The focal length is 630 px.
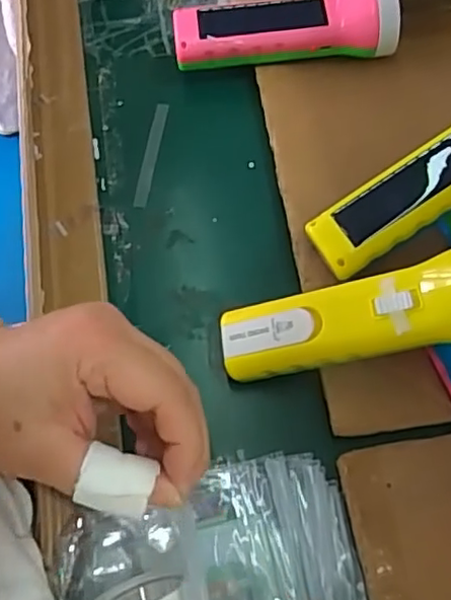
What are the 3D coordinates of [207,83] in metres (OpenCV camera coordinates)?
(-0.014, -0.166, 0.468)

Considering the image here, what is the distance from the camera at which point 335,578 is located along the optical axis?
1.166ft

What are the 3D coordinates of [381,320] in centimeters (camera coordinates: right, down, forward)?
(8.4, 1.1, 34.2)

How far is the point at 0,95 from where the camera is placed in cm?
108.8

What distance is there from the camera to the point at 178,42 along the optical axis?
432mm

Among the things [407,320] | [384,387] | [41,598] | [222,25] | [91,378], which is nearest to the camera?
[91,378]

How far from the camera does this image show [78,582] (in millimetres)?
360

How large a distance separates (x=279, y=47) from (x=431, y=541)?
33.1 centimetres

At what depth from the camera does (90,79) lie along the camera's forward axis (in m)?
0.480

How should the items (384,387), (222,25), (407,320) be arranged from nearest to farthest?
(407,320) → (384,387) → (222,25)

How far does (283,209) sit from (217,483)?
17.9cm

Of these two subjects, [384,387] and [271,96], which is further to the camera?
[271,96]

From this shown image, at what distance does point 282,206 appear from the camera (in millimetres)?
426

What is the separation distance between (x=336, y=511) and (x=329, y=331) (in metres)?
0.102

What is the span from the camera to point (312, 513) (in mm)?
369

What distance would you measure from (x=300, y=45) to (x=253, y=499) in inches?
12.00

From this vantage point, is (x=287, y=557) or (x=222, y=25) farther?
(x=222, y=25)

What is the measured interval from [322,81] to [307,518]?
1.007 feet

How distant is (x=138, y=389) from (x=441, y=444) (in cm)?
20.5

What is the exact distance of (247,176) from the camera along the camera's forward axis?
0.447 meters

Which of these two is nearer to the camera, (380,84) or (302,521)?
(302,521)

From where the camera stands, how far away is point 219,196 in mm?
442

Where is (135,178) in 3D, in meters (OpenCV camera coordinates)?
(-0.064, -0.087, 0.446)
